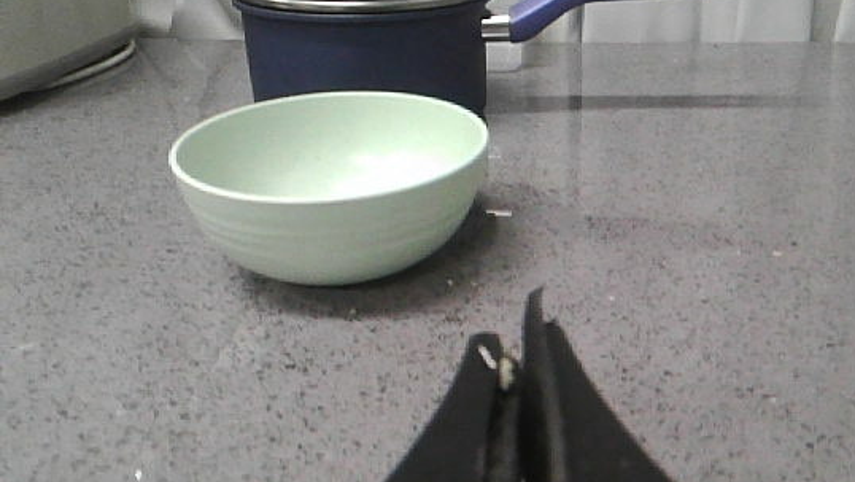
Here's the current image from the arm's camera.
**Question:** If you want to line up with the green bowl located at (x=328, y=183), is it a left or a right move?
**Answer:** Left.

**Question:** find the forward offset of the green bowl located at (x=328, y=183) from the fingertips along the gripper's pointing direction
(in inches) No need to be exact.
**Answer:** 11 in.

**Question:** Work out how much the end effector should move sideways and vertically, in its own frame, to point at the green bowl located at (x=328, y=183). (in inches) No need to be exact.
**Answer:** Left: 4 in, down: 3 in.

